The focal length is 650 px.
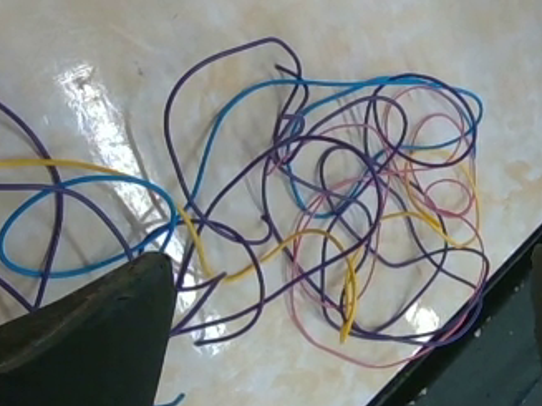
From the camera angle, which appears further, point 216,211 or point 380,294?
point 380,294

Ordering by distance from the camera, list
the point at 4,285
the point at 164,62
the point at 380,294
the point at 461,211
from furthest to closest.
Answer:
the point at 461,211, the point at 380,294, the point at 164,62, the point at 4,285

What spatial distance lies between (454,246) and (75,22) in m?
0.228

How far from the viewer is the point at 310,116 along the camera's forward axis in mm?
305

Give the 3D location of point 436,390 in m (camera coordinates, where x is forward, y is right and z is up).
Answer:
(0.353, 0.092, -0.104)

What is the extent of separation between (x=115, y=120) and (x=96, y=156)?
16 mm

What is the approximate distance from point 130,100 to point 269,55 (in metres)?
0.070

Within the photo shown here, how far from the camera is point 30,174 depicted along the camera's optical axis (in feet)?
0.769

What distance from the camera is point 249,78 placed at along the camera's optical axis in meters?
0.285

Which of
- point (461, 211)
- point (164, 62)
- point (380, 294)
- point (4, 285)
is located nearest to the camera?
point (4, 285)

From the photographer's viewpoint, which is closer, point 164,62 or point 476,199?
point 164,62

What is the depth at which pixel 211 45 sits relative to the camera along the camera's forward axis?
0.275 m

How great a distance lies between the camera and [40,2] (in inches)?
9.28

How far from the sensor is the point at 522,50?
15.92 inches

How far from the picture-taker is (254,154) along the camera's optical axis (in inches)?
11.30

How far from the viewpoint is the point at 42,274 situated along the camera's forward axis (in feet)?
0.777

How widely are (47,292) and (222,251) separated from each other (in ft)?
0.234

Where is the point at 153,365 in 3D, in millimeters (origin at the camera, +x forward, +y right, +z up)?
(139, -24, -34)

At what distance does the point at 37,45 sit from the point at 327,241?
5.84 inches

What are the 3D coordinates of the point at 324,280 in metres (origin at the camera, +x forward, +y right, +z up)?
(0.309, 0.026, -0.037)

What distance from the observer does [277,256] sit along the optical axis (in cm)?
29.4

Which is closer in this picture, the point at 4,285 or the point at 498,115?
the point at 4,285

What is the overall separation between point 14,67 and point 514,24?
30.5cm
